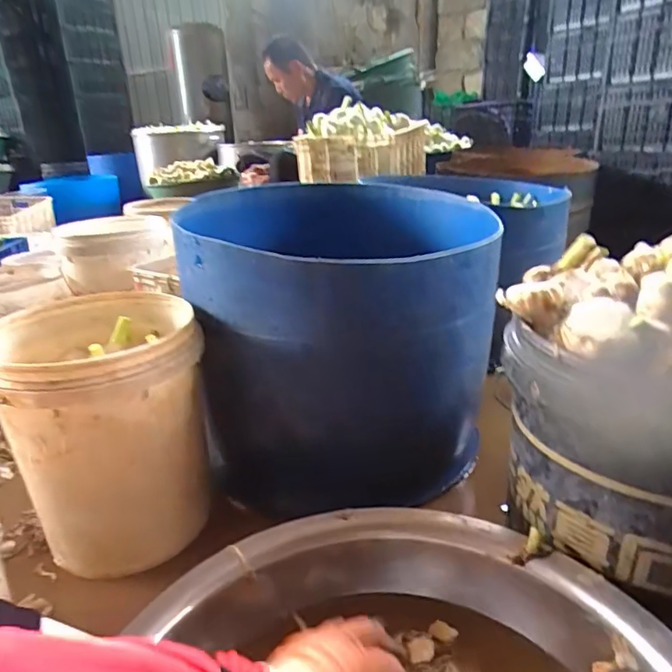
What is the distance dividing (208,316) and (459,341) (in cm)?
40.8

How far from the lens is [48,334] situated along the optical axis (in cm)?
92.9

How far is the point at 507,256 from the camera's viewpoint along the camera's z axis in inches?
51.58

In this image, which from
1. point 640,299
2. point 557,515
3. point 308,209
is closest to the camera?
point 640,299

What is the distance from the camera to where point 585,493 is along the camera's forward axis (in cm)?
56.6

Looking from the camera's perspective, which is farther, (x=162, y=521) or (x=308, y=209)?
(x=308, y=209)

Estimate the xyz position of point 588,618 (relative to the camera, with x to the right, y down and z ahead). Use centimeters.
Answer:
(26.4, 29.6, 55.2)

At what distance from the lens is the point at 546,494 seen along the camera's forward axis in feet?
2.061

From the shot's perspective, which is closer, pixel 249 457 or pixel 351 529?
pixel 351 529

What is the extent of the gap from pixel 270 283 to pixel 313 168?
4.205 ft

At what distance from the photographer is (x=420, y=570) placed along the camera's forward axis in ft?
2.175

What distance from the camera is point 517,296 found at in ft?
2.065

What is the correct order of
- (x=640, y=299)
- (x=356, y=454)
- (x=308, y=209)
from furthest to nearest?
(x=308, y=209)
(x=356, y=454)
(x=640, y=299)

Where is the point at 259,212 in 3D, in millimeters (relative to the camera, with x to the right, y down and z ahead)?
(-190, -309, 1320)

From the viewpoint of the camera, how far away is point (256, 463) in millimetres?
950

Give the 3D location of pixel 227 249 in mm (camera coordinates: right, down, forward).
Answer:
(-165, -132, 801)

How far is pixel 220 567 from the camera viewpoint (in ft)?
1.998

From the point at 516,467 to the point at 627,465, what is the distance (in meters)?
0.178

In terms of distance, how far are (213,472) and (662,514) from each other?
704 mm

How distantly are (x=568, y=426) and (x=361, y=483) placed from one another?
464mm

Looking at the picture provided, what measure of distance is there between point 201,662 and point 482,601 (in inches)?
16.26

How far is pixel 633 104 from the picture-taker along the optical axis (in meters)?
2.023

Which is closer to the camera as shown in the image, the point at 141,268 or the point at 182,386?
the point at 182,386
